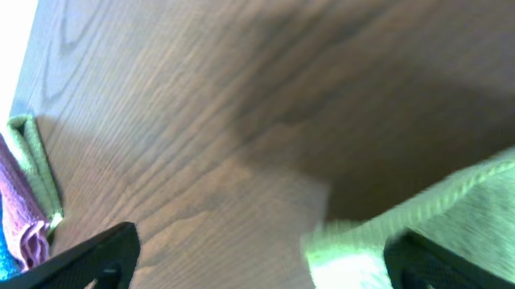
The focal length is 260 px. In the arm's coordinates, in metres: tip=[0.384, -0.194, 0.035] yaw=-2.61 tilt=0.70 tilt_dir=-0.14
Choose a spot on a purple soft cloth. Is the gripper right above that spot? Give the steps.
Purple soft cloth: pixel (26, 224)
Going straight down, the gripper lands at: (303, 209)
Offset right in the picture ~ -0.308 m
Offset up in the picture ~ -0.062 m
Picture right, in the arm's axes = (cos(yaw), sin(yaw)) = (cos(-2.61), sin(-2.61)) = (-0.862, -0.507)
Picture up, in the arm's axes = (-sin(yaw), cos(yaw)) = (0.507, -0.862)
Move = offset right * picture right + offset up * picture up = -0.308 * (-0.862, -0.507) + (-0.062) * (0.507, -0.862) = (0.234, 0.210) m
New position = tip + move = (0.384, -0.194) + (0.234, 0.210) = (0.618, 0.016) m
Distance to move = sqrt(0.234**2 + 0.210**2) = 0.314 m
Lined up (within 0.02 m)? 0.314 >= 0.02, so no
